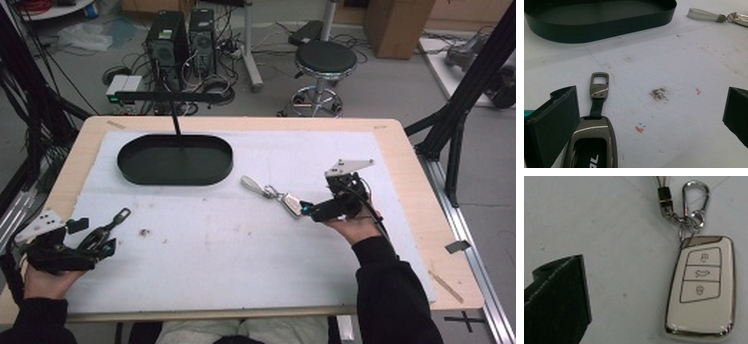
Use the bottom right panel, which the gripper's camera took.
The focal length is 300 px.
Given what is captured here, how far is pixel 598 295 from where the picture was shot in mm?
192

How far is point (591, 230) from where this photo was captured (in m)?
0.219

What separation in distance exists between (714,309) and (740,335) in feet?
0.084

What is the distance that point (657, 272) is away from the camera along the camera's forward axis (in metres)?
0.194

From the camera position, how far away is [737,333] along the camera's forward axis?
166 millimetres

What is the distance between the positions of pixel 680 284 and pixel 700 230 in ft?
0.176

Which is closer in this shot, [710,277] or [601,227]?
[710,277]

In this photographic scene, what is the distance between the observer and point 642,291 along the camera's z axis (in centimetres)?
18.9

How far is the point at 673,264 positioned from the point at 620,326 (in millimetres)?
52

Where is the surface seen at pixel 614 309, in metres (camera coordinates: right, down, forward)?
(-0.012, 0.030, 0.186)

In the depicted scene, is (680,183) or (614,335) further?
(680,183)

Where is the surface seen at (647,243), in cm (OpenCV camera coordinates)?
(0.9, -1.1, 20.6)

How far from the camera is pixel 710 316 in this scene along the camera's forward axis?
157 mm

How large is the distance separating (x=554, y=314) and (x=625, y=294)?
0.362ft

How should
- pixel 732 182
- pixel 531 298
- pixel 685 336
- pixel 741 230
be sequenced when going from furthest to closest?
pixel 732 182, pixel 741 230, pixel 685 336, pixel 531 298

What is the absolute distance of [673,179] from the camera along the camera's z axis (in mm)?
233

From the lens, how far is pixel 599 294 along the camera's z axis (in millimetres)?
193

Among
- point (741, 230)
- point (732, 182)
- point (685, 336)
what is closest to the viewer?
point (685, 336)

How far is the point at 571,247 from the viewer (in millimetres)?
214

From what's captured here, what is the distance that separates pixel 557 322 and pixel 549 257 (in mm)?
137

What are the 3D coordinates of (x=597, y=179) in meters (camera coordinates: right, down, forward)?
(-0.029, -0.064, 0.244)

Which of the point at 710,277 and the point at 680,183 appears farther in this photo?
the point at 680,183

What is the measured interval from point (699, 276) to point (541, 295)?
11.0 cm
